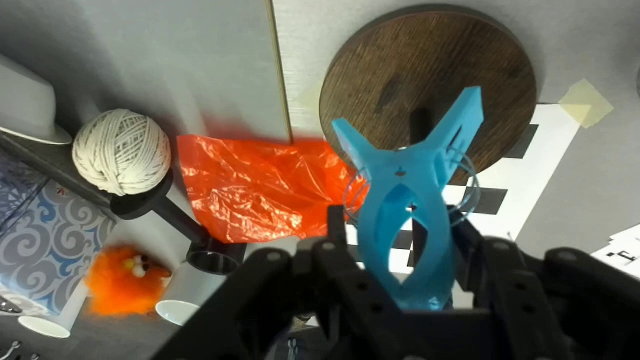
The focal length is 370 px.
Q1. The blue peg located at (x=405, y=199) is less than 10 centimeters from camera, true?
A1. no

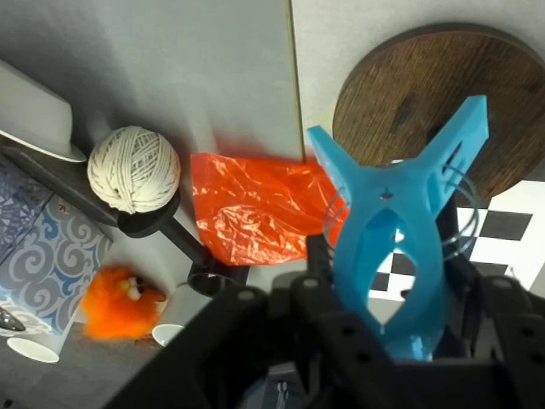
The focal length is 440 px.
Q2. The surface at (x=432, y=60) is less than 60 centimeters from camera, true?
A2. yes

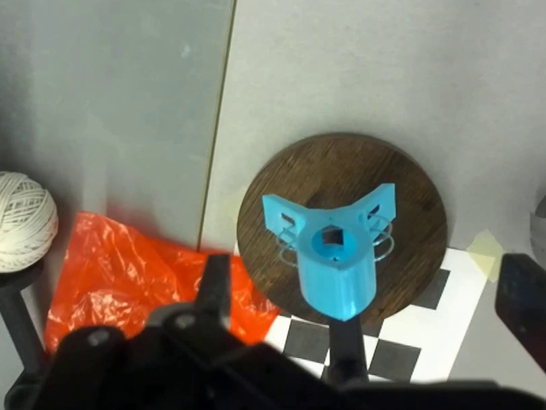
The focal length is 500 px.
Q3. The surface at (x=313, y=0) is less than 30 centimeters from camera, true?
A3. no

